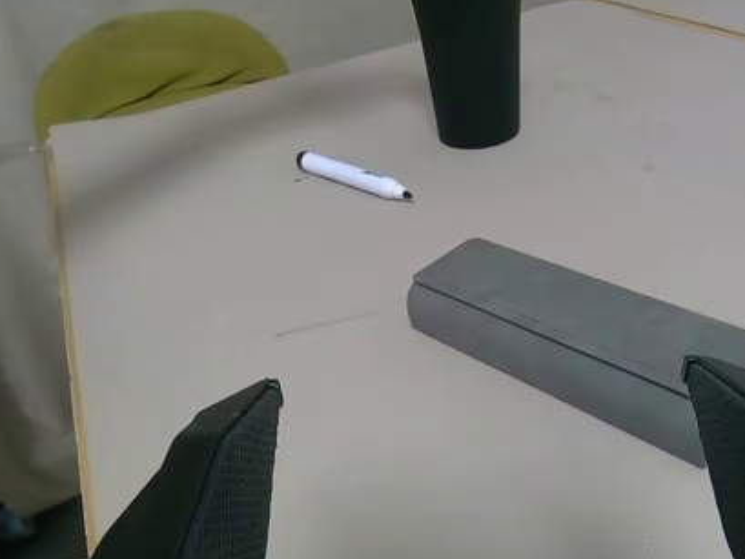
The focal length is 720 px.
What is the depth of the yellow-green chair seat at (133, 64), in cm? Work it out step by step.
Physical size ≈ 30.2 cm
Edge pixels: (37, 90), (259, 31)
Apparent size = sqrt((259 - 37)^2 + (90 - 31)^2) = 230 px
Depth = focal length * physical size / apparent size = 720 * 30.2 / 230 = 94.5 cm
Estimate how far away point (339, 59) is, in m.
1.122
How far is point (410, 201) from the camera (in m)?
0.469
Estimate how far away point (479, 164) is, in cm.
49.8
